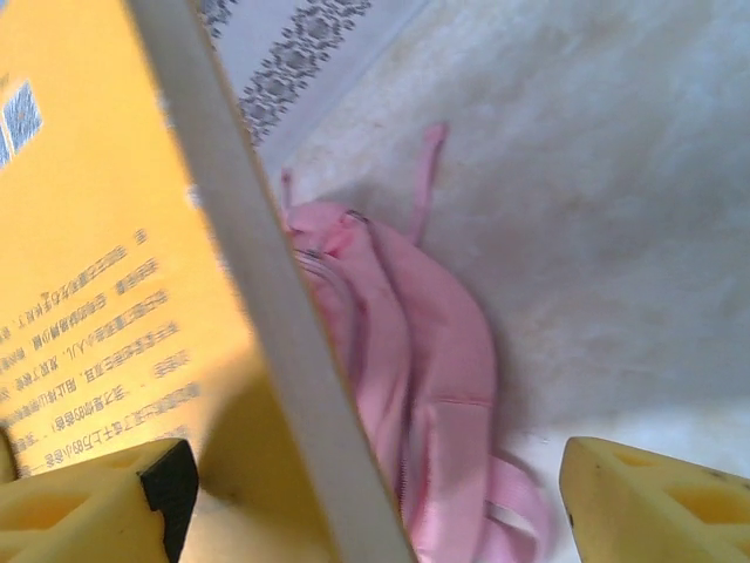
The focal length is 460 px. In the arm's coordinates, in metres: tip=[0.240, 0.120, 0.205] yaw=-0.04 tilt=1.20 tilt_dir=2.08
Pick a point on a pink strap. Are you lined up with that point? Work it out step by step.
Pink strap: pixel (436, 135)
Where the gripper would land if lowered straight down: (378, 460)
Error right in the image ≈ -0.148 m (measured in the arm's xy plane; from this camera angle, the point appears right of the landing spot)
Error up in the image ≈ 0.320 m
Image right, in the arm's axes = (cos(yaw), sin(yaw)) = (cos(-0.04), sin(-0.04)) = (0.999, -0.040)
Image up, in the arm's axes = (-sin(yaw), cos(yaw)) = (0.040, 0.999)
Move = error right × image right + error up × image up = -0.148 × (0.999, -0.040) + 0.320 × (0.040, 0.999) = (-0.135, 0.326) m
Target = tip + move = (0.240, 0.120) + (-0.135, 0.326) = (0.105, 0.446) m
Distance to move = √((-0.135)² + 0.326²) = 0.353 m
Lined up (within 0.02 m)? 0.353 ≥ 0.02, so no
